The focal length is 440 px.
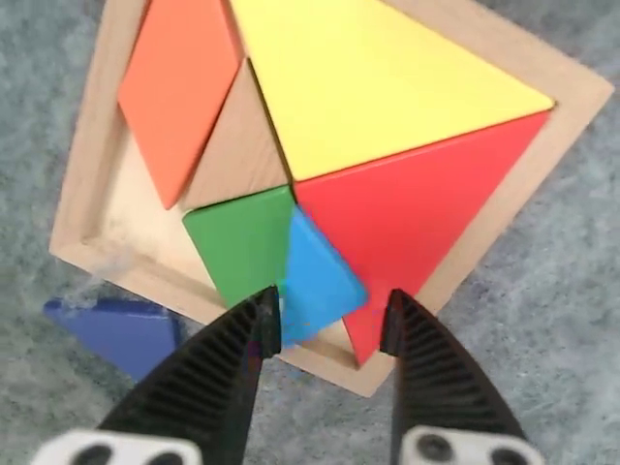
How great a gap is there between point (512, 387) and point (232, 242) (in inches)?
5.22

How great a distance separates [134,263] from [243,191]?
5.0cm

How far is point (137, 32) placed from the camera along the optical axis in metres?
0.116

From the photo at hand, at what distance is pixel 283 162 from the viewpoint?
13.2 cm

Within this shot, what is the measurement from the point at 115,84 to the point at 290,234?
0.066 m

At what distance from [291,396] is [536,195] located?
0.124 m

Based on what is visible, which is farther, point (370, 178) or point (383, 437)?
point (383, 437)

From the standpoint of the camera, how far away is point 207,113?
12.4cm

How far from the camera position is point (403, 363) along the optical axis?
9.7cm

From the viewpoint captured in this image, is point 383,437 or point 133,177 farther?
point 383,437

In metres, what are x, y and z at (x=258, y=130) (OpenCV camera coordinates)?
(-0.013, -0.028, 0.126)

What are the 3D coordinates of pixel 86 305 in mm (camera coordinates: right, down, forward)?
(-82, 29, 166)

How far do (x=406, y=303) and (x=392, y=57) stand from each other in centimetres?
6.5

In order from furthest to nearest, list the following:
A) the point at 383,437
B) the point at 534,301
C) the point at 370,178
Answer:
the point at 383,437 > the point at 534,301 > the point at 370,178

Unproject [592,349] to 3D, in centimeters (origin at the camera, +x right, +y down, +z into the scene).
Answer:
(11.3, 4.8, 17.4)

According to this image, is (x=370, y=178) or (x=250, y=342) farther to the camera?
(x=370, y=178)

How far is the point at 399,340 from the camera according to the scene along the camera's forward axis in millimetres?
108

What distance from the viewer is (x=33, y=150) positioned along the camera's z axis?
0.139 meters

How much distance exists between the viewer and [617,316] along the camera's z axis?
0.546 feet

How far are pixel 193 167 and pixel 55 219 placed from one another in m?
0.053

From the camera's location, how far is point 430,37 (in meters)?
0.114

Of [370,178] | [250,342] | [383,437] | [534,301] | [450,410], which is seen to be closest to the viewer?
[450,410]

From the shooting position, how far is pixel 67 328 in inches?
6.75
